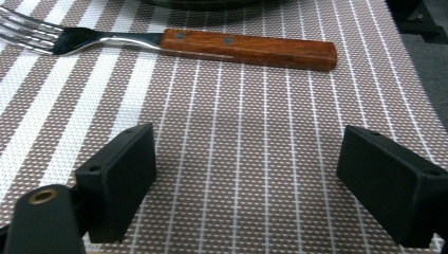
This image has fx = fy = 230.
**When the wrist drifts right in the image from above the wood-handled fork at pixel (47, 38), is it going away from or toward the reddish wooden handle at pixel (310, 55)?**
Toward

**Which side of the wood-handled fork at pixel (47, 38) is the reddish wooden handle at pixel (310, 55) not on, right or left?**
Left

